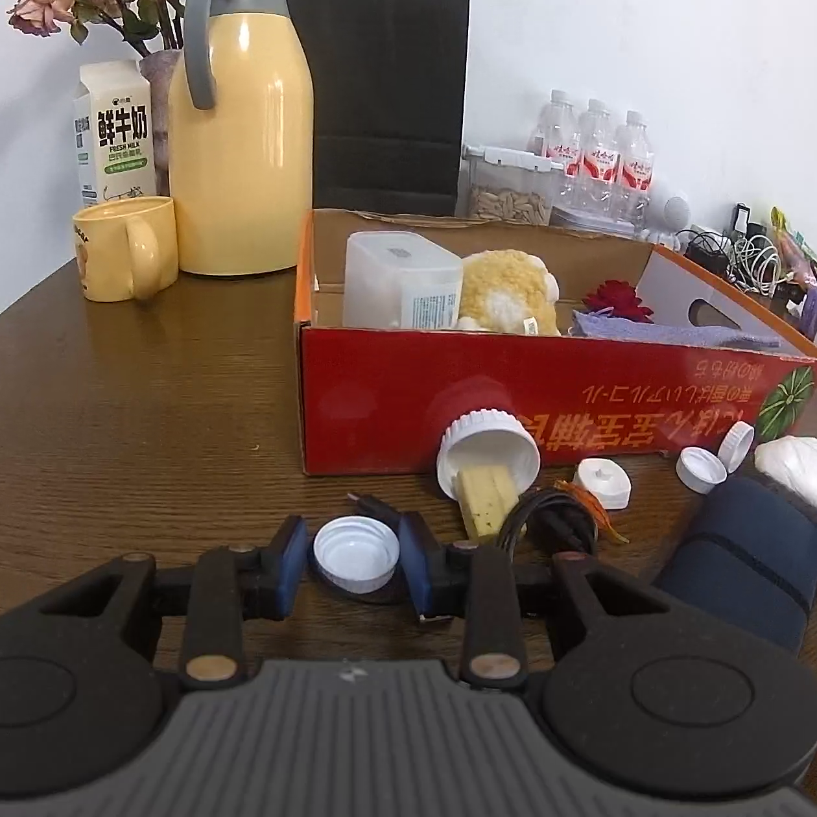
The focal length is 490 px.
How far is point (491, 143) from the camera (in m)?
0.590
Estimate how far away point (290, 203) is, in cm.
41.5
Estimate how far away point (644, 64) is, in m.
0.499
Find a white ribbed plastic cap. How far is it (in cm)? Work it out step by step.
Pixel: (355, 554)
Endpoints: (355, 515), (355, 597)
Apparent size = 597 - 515 = 82 px
Physical size: about 2.8 cm
Depth = focal length * physical size / apparent size = 490 * 2.8 / 82 = 16.7 cm
